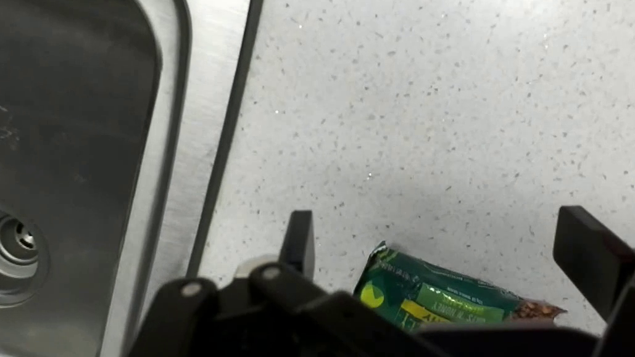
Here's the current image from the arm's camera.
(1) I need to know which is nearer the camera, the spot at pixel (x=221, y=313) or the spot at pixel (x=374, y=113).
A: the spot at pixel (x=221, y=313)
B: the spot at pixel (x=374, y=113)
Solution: A
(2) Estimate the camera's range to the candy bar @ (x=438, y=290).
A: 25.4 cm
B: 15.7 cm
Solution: A
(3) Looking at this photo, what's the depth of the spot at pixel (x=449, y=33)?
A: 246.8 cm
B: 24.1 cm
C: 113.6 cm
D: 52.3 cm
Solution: B
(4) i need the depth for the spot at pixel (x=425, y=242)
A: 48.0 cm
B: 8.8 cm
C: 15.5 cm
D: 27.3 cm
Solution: D
